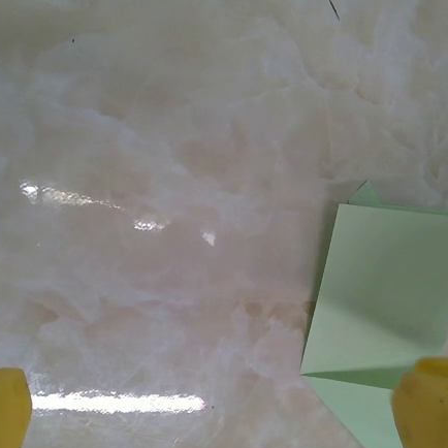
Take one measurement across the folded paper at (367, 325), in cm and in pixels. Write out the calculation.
True span ≈ 6.8 cm
Endpoints: (314, 308), (441, 349)
Apparent span = √((441 - 314)² + (349 - 308)²) = 133 px
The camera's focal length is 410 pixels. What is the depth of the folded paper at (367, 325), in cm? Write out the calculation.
Depth = focal length × true span / apparent span = 410 × 6.8 / 133 = 21.0 cm
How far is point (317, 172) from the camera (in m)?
0.198
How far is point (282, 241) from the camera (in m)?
0.196
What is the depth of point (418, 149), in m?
0.231
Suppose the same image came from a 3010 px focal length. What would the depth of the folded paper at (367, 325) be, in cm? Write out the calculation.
Depth = focal length × true span / apparent span = 3010 × 6.8 / 133 = 153.9 cm
